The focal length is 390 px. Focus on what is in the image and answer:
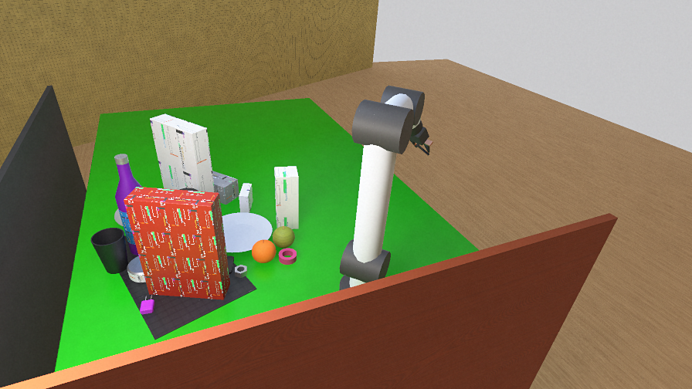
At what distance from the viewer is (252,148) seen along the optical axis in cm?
180.2

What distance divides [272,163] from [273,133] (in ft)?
1.084

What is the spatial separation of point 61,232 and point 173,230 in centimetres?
106.0

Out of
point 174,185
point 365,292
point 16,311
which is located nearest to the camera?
point 365,292

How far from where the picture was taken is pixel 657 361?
1.690 meters

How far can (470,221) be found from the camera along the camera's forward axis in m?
2.520

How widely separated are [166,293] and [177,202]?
293 mm

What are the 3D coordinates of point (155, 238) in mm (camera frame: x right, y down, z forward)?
(-446, 102, 919)

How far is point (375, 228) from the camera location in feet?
3.009

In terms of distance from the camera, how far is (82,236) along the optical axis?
1199 millimetres

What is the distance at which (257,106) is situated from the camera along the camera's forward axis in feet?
7.511

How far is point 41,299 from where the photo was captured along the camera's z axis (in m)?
1.287

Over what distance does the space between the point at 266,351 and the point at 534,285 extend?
59.4 cm

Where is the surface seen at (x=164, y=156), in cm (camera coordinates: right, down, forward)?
(-61.2, -12.9, 132.5)

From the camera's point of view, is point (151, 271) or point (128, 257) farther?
point (128, 257)

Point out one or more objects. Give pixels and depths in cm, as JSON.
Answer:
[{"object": "plug", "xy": [147, 306], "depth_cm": 96.2}, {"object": "box", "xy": [286, 196], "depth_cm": 122.8}]

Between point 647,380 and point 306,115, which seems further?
point 306,115

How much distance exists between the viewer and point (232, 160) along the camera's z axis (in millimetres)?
1685
